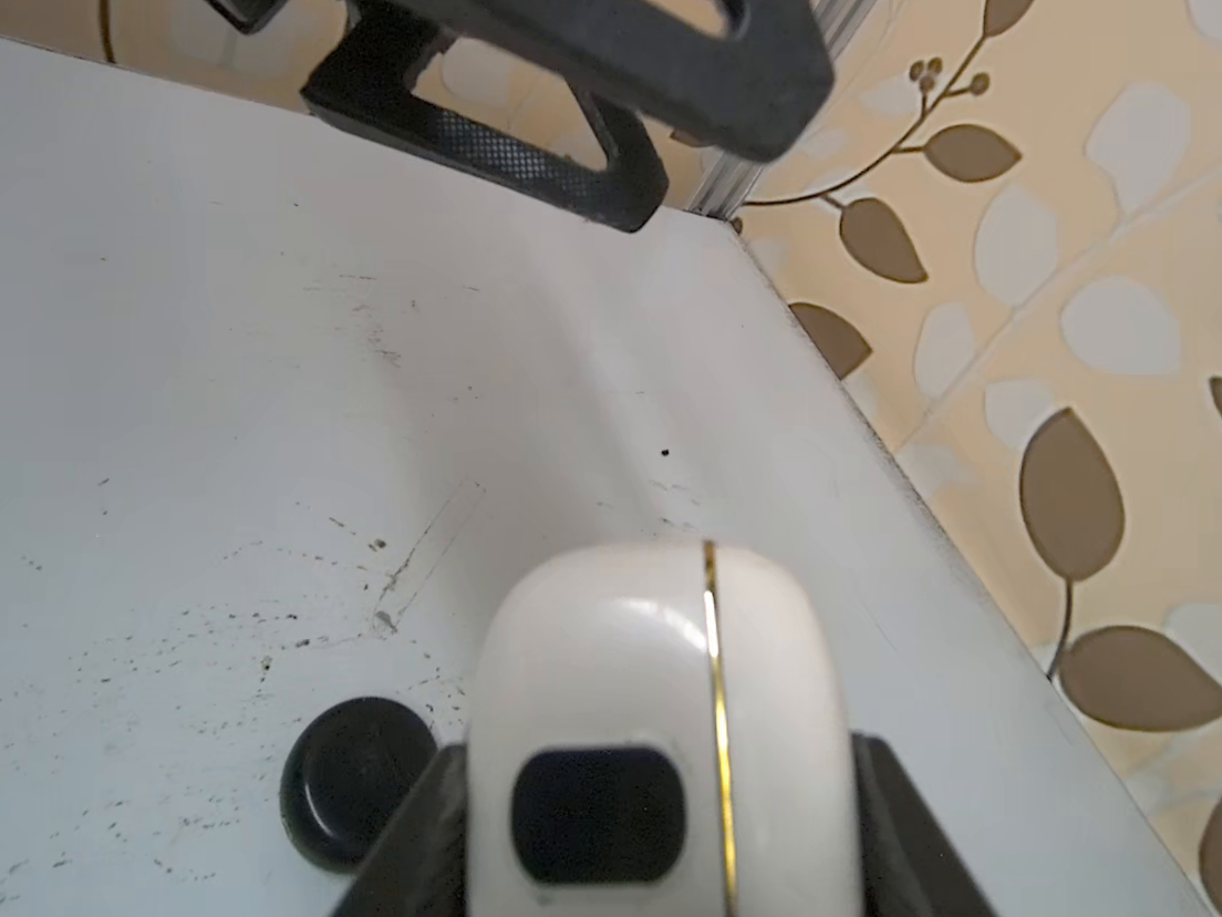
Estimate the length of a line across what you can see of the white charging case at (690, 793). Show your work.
Real size: about 4.3 cm
Edge pixels: (466, 795), (856, 792)
Apparent size = sqrt((856 - 466)^2 + (795 - 792)^2) = 390 px
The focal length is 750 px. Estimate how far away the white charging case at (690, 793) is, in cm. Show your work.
Distance = focal length * real size / apparent size = 750 * 4.3 / 390 = 8.3 cm
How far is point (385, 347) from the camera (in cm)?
39.4
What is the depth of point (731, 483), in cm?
47.9
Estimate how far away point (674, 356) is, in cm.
54.2
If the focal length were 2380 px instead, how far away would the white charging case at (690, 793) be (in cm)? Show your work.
Distance = focal length * real size / apparent size = 2380 * 4.3 / 390 = 26.2 cm
